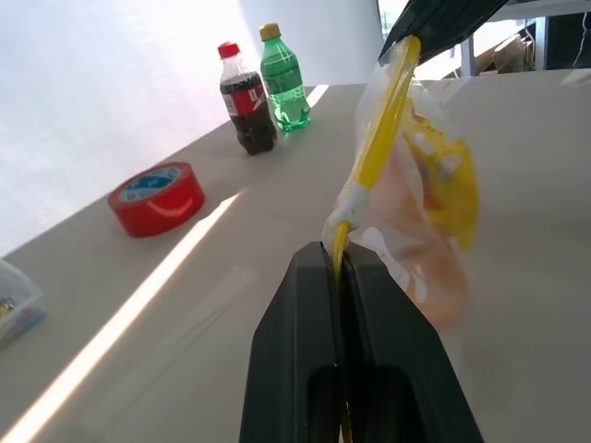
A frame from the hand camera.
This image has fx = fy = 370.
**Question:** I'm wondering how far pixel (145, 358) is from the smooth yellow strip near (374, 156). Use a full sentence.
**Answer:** Measured point to point, the smooth yellow strip near (374, 156) and pixel (145, 358) are 262 millimeters apart.

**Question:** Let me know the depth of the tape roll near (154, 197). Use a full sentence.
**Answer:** Looking through the camera, the tape roll near (154, 197) is about 432 millimeters away.

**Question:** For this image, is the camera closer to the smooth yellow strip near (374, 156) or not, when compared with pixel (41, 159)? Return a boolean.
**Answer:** True

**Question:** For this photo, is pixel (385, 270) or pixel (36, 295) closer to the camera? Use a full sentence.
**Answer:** Of the two, pixel (385, 270) and pixel (36, 295), the one nearest the camera is pixel (385, 270).

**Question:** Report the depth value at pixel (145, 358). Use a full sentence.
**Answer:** The z-distance from the camera to pixel (145, 358) is 283 millimeters.

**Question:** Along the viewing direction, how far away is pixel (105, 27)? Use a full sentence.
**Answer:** The range from the camera to pixel (105, 27) is 724 millimeters.

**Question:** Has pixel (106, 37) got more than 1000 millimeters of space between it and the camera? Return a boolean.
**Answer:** False

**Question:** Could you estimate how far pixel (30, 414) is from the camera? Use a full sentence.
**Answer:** The image puts pixel (30, 414) at a depth of 269 millimeters.

